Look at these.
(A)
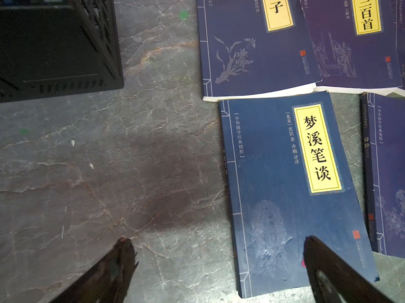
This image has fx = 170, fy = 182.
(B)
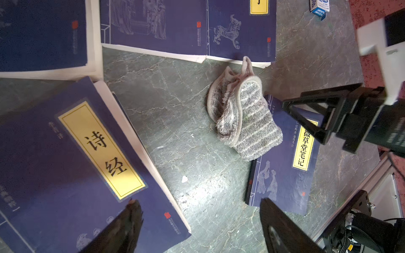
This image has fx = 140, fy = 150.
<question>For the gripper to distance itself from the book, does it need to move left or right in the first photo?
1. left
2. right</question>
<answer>1</answer>
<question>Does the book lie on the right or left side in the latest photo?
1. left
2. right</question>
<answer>1</answer>
